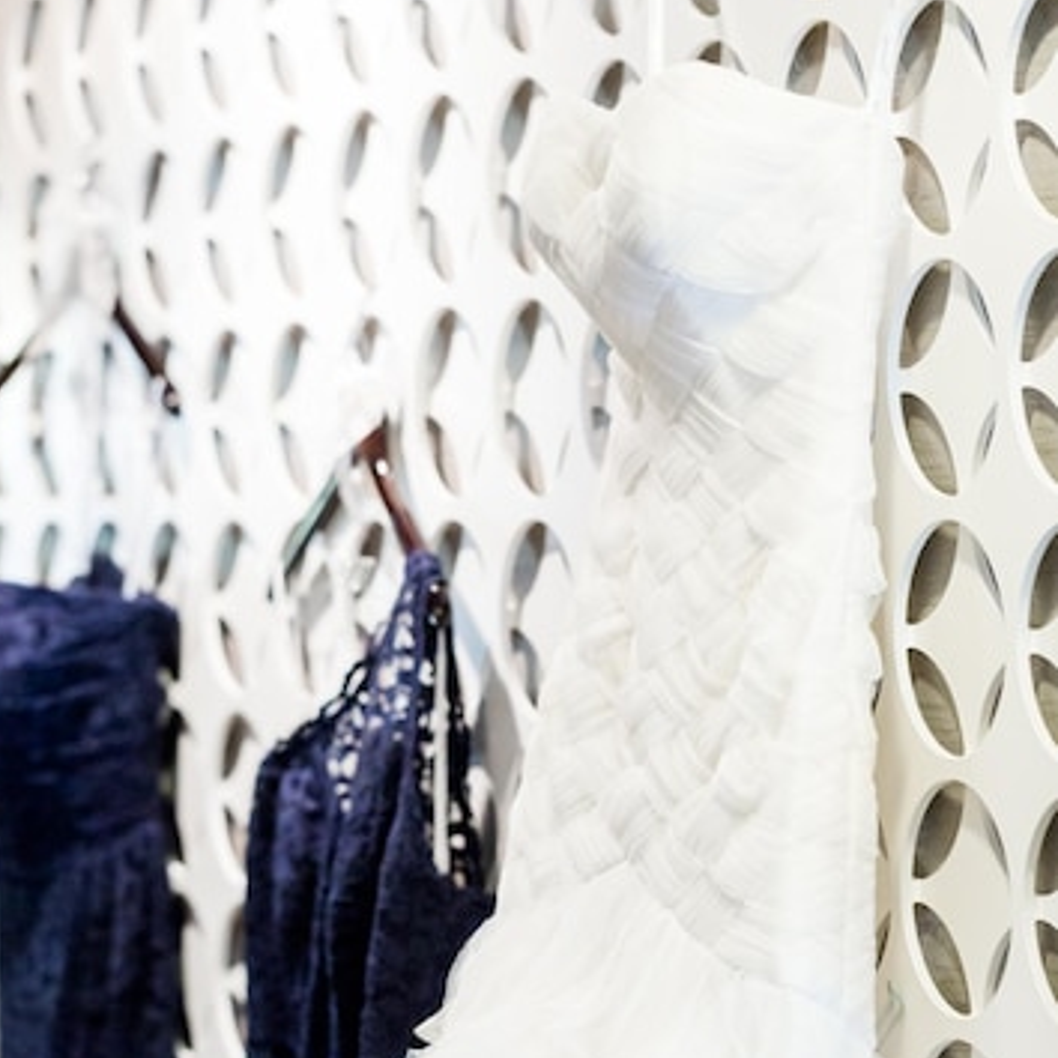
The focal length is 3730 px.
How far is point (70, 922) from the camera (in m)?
3.380
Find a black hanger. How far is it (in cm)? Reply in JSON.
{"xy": [132, 345], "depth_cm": 339.9}
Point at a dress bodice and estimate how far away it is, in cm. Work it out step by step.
Pixel: (718, 521)
Edges: (718, 73), (727, 960)
Size in pixels = √((727 − 718)² + (960 − 73)²) = 887 px
Real size ≈ 58.7 cm
Distance from the camera = focal length × real size / size in pixels = 3730 × 58.7 / 887 = 246.8 cm
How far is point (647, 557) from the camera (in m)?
2.574
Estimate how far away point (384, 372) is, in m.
3.124
